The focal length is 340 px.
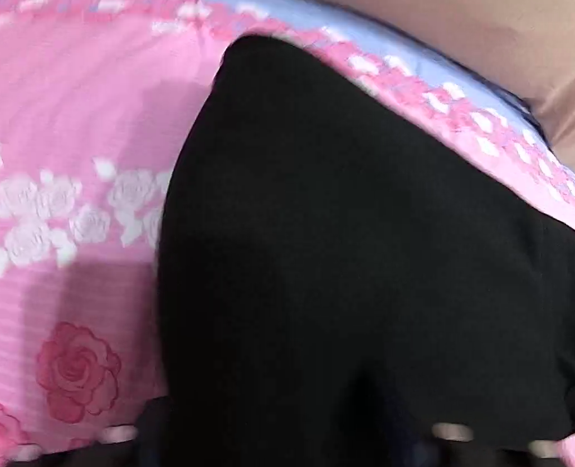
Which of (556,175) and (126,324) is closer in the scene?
(126,324)

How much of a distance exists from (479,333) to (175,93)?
0.236 metres

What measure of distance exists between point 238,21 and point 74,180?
0.262 m

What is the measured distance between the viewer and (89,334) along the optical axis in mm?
116

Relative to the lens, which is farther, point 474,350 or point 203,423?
point 474,350

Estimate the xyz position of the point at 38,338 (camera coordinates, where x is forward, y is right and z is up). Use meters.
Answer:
(0.106, -0.100, -0.038)

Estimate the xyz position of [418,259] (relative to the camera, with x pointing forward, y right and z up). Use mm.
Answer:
(157, 63, -11)

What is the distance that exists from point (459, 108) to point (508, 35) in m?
0.147

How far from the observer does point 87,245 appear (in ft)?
0.443

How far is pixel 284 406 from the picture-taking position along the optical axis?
10.5 cm

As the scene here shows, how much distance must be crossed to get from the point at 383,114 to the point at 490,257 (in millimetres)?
106

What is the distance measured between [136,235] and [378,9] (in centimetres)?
43.7

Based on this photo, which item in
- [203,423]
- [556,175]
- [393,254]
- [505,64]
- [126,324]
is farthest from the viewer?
[556,175]

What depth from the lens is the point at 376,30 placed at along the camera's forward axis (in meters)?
0.425

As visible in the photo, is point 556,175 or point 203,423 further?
point 556,175

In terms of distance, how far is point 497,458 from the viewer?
0.062 m

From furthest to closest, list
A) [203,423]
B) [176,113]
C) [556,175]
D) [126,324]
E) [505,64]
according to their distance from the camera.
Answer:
[556,175], [505,64], [176,113], [126,324], [203,423]

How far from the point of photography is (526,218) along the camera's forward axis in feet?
0.714

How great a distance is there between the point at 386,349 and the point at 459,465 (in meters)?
0.073

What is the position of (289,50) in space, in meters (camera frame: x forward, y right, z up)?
(0.177, 0.001, 0.106)

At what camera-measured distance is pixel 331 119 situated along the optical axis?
163 mm

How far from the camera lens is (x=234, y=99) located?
0.158 m

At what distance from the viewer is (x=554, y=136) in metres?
0.500
